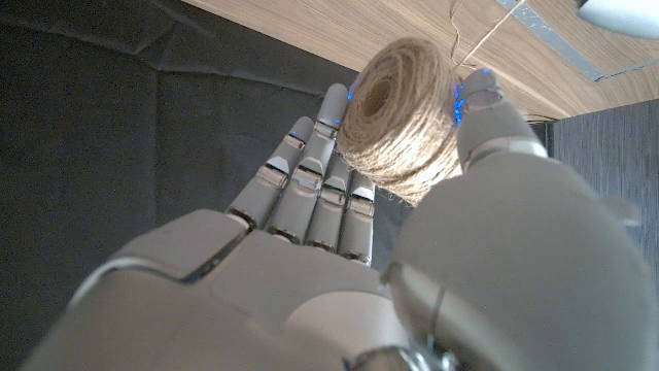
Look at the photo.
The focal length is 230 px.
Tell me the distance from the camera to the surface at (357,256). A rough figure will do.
~11 centimetres
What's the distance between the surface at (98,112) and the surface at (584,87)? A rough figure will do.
~93 centimetres
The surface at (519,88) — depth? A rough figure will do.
~53 centimetres
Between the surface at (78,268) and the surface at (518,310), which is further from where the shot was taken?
the surface at (78,268)
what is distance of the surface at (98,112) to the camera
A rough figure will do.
~33 centimetres
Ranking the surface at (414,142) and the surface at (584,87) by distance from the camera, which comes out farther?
the surface at (584,87)
